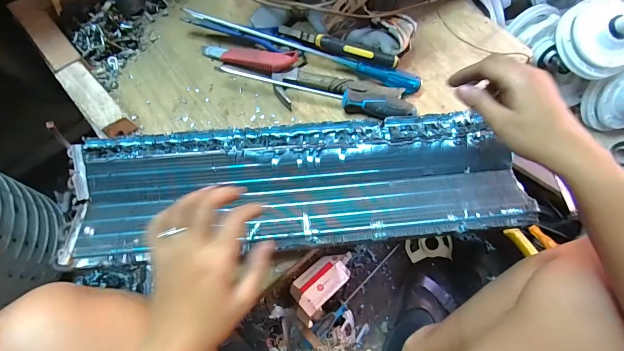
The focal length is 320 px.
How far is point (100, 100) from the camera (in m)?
0.44
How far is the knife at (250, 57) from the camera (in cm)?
50.7
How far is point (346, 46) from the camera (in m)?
0.49
